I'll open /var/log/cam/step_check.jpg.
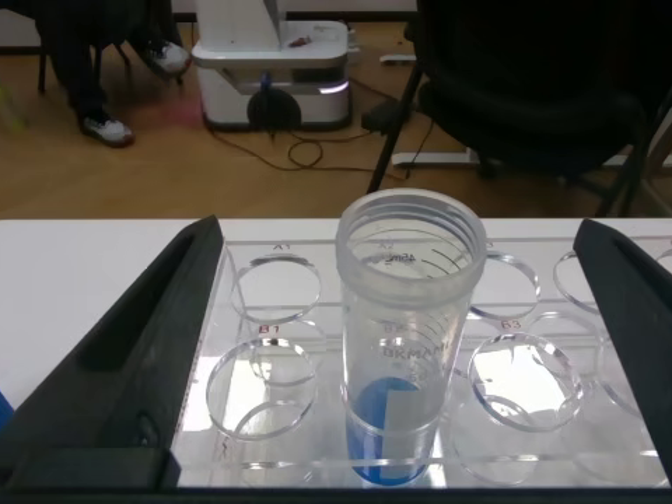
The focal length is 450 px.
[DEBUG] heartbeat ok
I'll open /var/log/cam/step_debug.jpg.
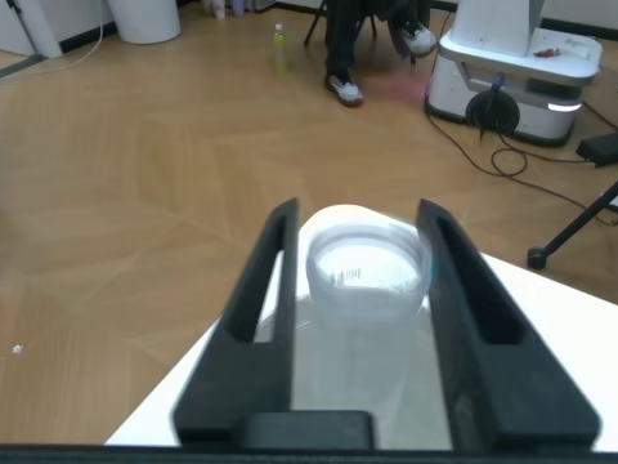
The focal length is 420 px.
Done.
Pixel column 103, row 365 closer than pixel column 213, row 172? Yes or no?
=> yes
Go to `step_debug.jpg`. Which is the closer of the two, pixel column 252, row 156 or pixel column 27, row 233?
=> pixel column 27, row 233
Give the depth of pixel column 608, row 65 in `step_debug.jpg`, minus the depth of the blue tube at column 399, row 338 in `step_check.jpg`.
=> 205 centimeters
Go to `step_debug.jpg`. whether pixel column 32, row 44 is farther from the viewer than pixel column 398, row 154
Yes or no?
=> yes
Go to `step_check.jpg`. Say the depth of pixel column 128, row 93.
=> 209 centimeters
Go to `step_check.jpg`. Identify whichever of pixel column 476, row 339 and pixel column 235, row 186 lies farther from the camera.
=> pixel column 235, row 186
